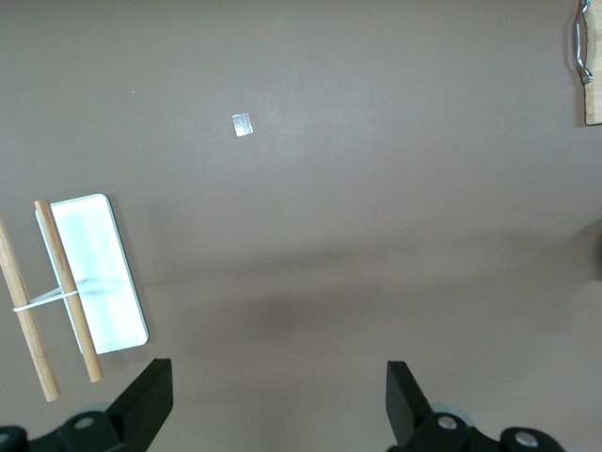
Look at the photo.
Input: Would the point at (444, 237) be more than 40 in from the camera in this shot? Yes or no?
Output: No
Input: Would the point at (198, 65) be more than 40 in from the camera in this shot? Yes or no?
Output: No
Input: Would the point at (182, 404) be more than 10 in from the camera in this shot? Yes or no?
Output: Yes
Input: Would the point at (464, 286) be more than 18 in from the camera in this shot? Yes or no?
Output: Yes
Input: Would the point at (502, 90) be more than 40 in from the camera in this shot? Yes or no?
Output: No
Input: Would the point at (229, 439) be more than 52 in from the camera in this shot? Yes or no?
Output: No
